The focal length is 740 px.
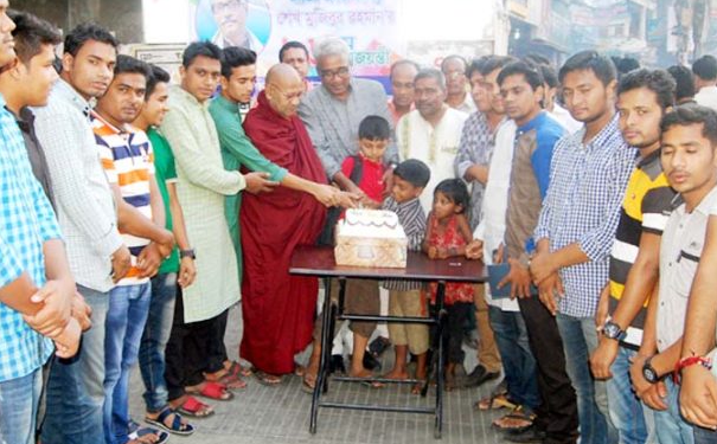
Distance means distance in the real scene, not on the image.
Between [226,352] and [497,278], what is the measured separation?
6.83ft

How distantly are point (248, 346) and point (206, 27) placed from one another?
3.44 m

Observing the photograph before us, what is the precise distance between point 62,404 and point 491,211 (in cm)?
219

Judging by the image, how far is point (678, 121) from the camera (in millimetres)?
2229

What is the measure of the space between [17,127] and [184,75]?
6.58 ft

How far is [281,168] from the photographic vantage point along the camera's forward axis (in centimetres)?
421

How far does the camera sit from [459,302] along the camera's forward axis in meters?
4.31

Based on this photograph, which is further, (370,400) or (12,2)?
(12,2)

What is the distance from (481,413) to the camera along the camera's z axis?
4.05 m

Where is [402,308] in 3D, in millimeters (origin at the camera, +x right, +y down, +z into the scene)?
(257, 510, 4387)

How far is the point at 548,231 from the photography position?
10.4ft

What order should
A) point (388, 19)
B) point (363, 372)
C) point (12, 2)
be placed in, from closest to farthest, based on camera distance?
point (363, 372) → point (388, 19) → point (12, 2)

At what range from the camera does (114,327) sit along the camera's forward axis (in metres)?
3.01

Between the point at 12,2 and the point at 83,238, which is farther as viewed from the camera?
the point at 12,2

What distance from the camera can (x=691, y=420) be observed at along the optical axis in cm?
199

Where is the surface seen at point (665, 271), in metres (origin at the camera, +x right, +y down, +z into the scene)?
(0.95, 0.15, 2.32)

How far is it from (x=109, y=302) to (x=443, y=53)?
4.60 meters

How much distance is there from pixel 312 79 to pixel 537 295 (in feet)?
12.3

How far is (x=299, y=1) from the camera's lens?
21.9 feet

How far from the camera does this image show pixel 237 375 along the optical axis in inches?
173

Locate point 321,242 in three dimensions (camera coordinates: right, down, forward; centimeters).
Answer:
(-23, 12, 459)

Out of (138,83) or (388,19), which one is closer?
(138,83)

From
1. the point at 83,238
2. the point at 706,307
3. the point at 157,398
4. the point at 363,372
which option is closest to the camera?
the point at 706,307
